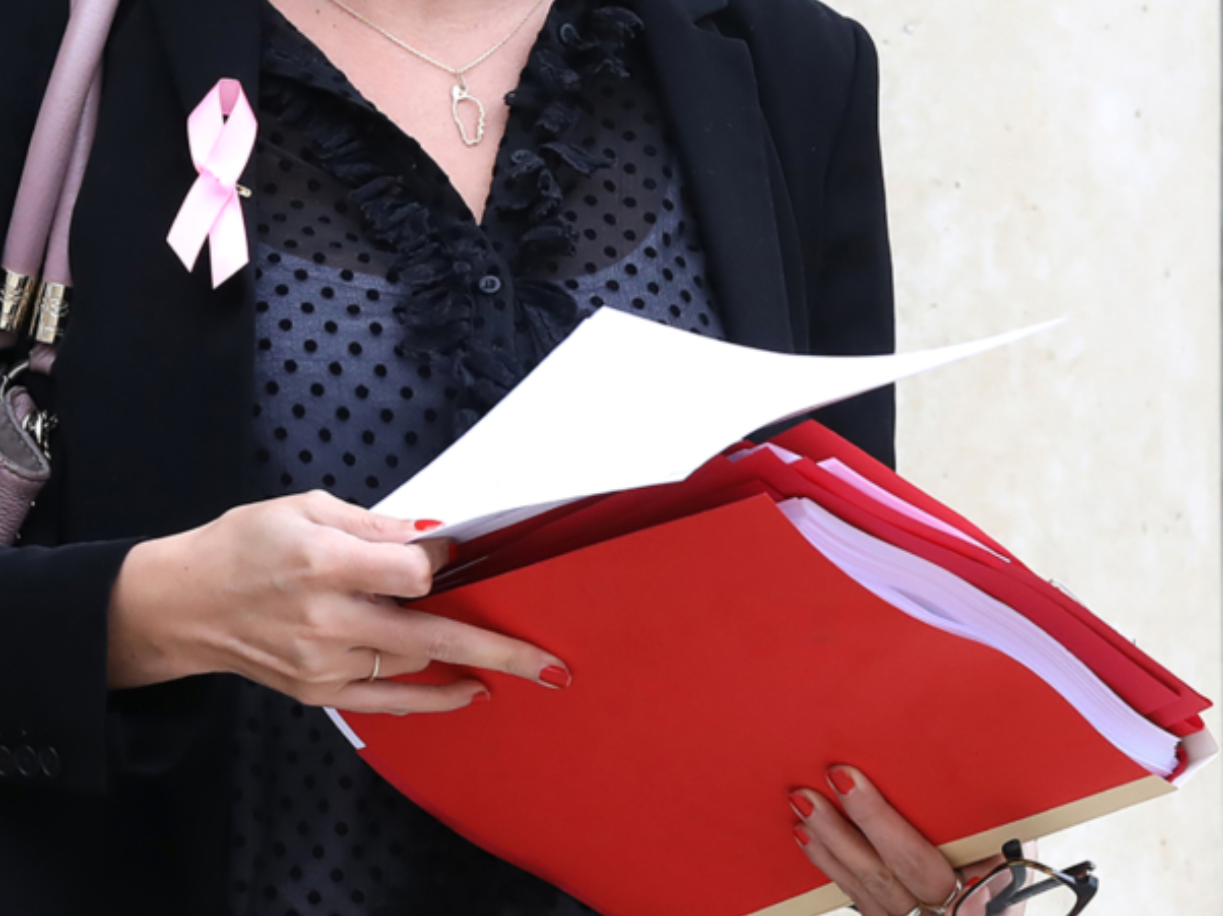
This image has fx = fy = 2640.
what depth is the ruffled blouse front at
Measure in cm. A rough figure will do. 114
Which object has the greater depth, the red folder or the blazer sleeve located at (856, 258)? blazer sleeve
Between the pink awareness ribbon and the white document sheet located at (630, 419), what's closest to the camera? white document sheet
